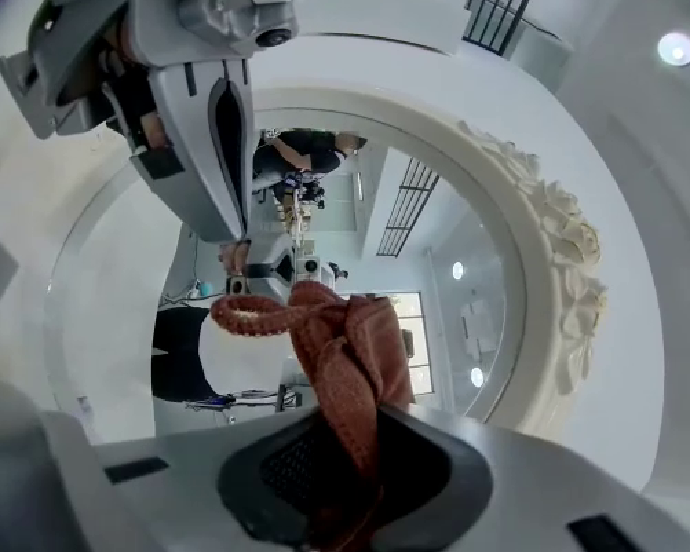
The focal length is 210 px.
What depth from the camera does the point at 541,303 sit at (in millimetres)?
126

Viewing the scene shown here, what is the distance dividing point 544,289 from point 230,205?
23.5 centimetres

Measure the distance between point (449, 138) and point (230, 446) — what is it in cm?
31.2

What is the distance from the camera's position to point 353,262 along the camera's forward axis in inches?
266.04

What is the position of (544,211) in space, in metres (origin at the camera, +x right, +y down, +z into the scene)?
(0.188, -0.067, 0.145)

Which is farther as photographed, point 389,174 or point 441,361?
point 441,361

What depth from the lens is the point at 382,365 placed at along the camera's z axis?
0.101 m

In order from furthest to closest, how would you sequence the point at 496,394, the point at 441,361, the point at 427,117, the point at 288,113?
the point at 441,361 > the point at 288,113 > the point at 427,117 > the point at 496,394

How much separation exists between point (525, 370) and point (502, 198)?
174 millimetres

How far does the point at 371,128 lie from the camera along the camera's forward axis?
0.255m

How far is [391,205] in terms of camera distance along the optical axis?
4.933 m

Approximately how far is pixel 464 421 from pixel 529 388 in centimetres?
8.4

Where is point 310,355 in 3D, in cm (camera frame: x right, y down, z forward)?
(-1.7, 3.8, 9.5)

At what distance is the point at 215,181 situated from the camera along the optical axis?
90 mm

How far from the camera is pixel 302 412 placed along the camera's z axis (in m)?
0.084

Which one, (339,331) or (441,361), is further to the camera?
(441,361)

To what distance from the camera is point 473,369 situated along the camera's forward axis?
4743 mm

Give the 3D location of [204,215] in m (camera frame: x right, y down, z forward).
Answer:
(-0.072, -0.032, 0.096)

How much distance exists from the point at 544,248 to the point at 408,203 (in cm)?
525.2

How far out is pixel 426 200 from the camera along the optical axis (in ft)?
15.562

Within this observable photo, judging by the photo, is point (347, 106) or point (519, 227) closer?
point (519, 227)

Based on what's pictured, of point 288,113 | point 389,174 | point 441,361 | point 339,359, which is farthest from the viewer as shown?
point 441,361

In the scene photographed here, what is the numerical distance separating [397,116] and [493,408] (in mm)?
322
